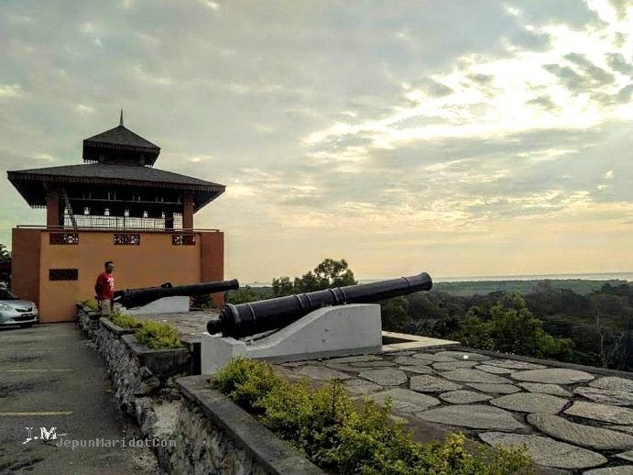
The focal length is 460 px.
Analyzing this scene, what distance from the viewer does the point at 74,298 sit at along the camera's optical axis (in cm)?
1664

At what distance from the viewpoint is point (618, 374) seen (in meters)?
4.04

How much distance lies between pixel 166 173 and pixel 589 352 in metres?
27.7

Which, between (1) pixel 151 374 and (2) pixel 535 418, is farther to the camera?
(1) pixel 151 374

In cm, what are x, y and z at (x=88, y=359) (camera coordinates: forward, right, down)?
(878, -437, 234)

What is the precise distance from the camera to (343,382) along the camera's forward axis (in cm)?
383

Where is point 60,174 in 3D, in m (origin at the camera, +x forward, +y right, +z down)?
(17.94, -10.01, -2.46)

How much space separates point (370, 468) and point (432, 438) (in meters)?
0.53

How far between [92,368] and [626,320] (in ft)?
111

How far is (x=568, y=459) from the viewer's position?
7.11 ft

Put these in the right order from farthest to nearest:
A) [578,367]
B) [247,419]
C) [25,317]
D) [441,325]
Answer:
[441,325], [25,317], [578,367], [247,419]

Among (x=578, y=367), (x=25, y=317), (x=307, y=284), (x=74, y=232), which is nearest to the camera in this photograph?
(x=578, y=367)

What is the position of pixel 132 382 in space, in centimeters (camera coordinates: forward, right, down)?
(556, -224, 176)

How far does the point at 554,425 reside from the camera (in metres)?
2.69

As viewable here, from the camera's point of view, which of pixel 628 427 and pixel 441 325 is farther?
pixel 441 325

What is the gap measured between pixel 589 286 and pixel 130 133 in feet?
157

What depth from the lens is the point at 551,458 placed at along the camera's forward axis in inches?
86.1

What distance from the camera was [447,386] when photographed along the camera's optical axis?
375cm

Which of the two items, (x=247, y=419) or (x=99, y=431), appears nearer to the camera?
(x=247, y=419)

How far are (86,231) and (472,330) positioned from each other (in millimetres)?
21382

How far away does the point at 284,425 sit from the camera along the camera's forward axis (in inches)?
97.0

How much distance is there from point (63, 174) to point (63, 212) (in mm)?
2813

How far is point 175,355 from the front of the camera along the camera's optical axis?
548cm
